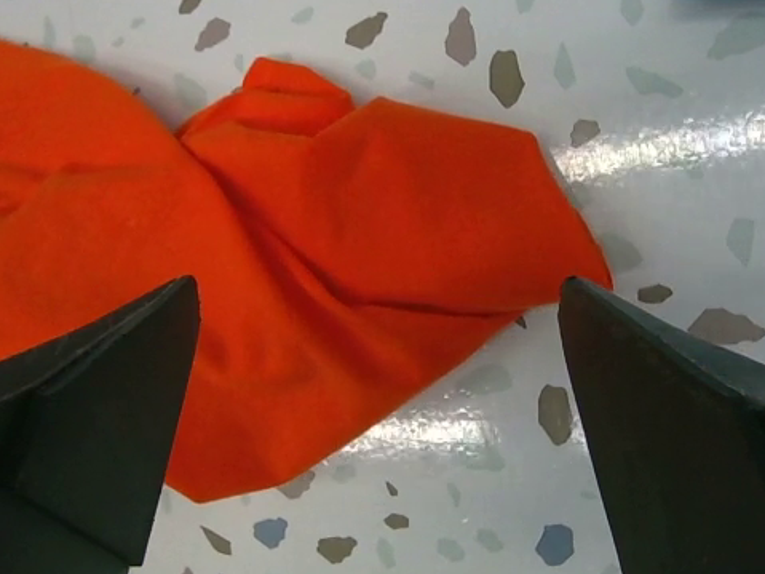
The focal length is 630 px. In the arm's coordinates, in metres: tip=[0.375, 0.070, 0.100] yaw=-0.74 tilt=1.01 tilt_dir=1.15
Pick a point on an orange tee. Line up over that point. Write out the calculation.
Orange tee: pixel (361, 243)
Spot straight below the gripper: (460, 283)
Error right in the picture ~ -0.031 m
Error up in the picture ~ 0.013 m
Picture right, in the arm's axes = (cos(yaw), sin(yaw)) = (cos(-0.74), sin(-0.74)) = (0.738, -0.674)
Picture up, in the arm's axes = (-sin(yaw), cos(yaw)) = (0.674, 0.738)
Move = error right * picture right + error up * picture up = -0.031 * (0.738, -0.674) + 0.013 * (0.674, 0.738) = (-0.014, 0.030) m
Target = tip + move = (0.375, 0.070) + (-0.014, 0.030) = (0.361, 0.100) m
Length of the move = sqrt((-0.014)**2 + 0.030**2) = 0.033 m
Lined up before the move (within 0.02 m)? 0.033 >= 0.02, so no
